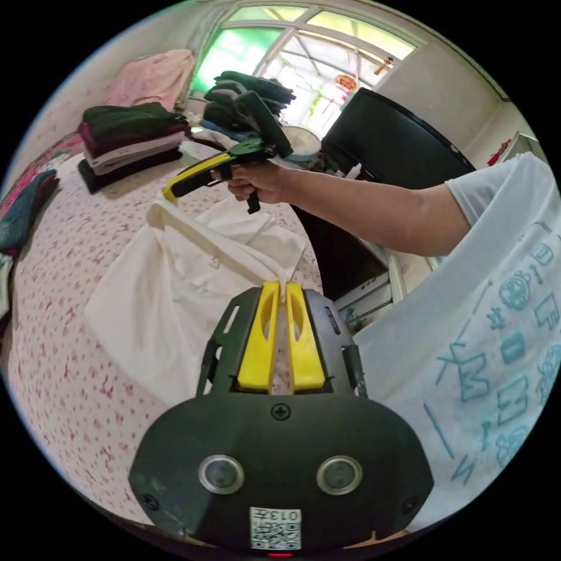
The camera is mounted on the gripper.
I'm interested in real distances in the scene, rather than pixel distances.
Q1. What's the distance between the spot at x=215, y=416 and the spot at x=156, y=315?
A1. 224 millimeters

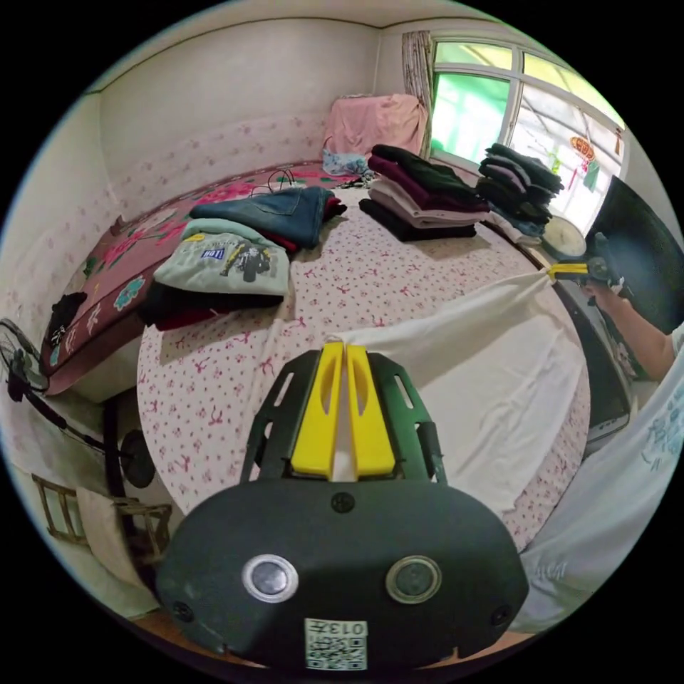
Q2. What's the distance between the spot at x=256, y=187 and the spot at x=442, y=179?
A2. 1193 millimeters

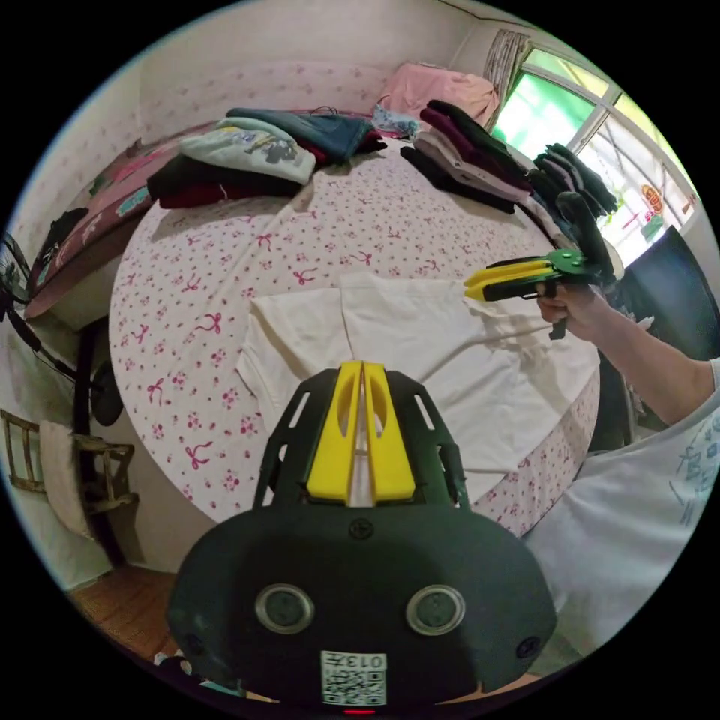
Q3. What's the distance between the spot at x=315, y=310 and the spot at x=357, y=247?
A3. 121 millimeters

